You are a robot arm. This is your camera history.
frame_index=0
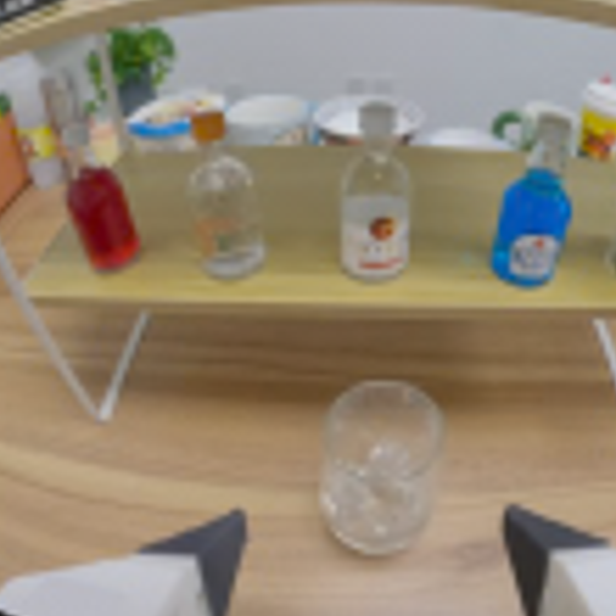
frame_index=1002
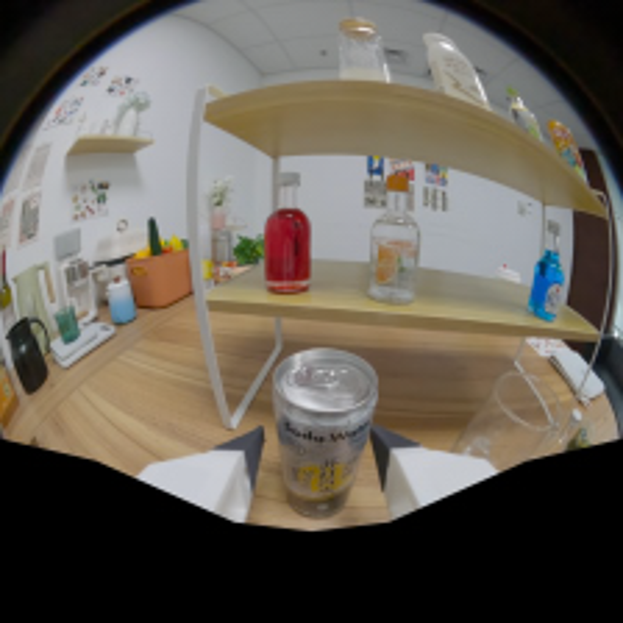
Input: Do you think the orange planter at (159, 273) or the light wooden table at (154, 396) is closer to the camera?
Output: The light wooden table is nearer the lens.
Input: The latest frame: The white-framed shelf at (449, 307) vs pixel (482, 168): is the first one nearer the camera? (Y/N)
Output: Y.
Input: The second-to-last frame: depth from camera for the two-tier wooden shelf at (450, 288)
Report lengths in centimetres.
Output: I'd say 27.0 centimeters.
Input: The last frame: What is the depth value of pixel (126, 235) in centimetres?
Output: Roughly 55.8 centimeters from the viewpoint.
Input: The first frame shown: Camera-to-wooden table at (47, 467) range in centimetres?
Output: Somewhere near 37.7 centimeters.
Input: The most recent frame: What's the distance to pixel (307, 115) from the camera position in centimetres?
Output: Close to 15.5 centimeters.
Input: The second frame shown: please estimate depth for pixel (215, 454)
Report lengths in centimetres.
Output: Depth: 8.8 centimeters.
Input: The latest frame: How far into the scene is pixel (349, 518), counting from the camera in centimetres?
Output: Pixel (349, 518) sits about 14.9 centimeters away.
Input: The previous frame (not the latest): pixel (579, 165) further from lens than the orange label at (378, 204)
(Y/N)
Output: Y.
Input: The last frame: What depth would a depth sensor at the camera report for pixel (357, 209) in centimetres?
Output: It's about 180.0 centimeters away.
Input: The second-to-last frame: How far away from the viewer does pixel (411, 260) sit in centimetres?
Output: Pixel (411, 260) sits about 29.2 centimeters away.
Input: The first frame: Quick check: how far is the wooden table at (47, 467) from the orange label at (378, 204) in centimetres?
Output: Somewhere around 36.1 centimeters.
